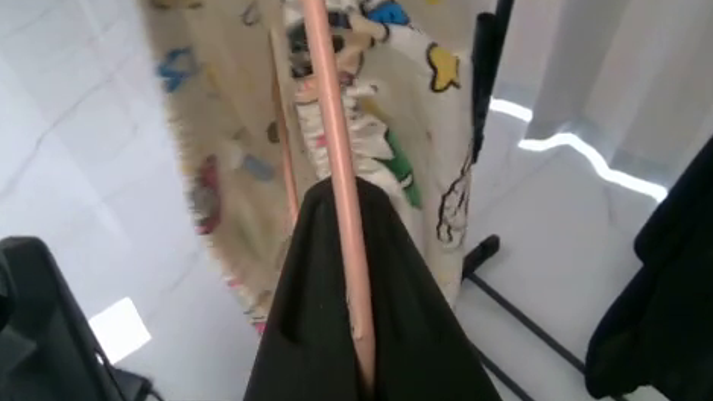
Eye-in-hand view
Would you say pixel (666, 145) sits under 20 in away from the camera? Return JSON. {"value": false}
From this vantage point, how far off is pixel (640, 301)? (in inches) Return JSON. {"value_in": 29}
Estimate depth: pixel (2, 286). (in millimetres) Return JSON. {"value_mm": 383}
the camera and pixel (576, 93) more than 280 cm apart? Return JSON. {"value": false}
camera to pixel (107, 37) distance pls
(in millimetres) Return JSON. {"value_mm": 2007}
